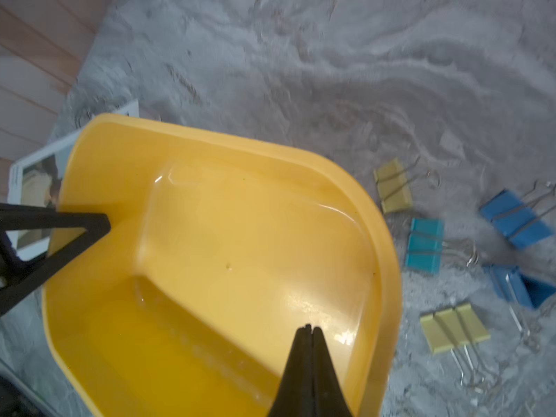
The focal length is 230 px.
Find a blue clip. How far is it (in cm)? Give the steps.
Position in the image: (529, 292)
Edges: (507, 301), (522, 274)
Size in pixels = √((522 - 507)² + (301 - 274)²) = 31 px
True size ≈ 2.9 cm
Distance = focal length · true size / size in pixels = 230 · 2.9 / 31 = 21.5 cm
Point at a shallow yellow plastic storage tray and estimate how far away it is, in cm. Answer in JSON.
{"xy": [246, 247], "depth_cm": 18.5}
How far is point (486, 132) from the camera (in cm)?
27.3
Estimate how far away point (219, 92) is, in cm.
37.7
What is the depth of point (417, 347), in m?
0.248
